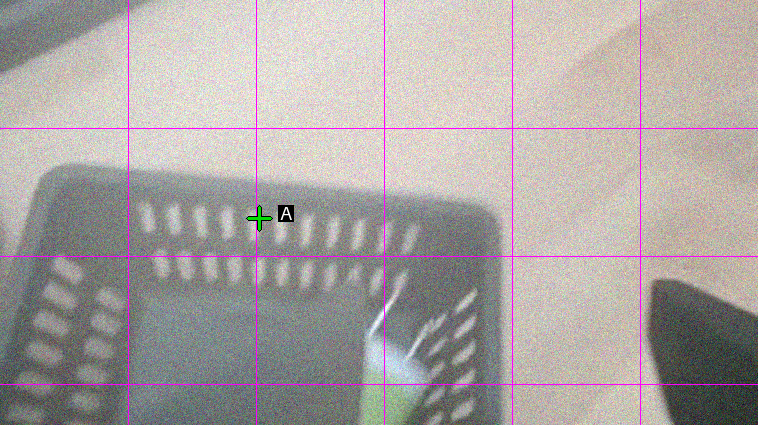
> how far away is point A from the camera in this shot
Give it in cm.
about 18.3 cm
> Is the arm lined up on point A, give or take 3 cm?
no
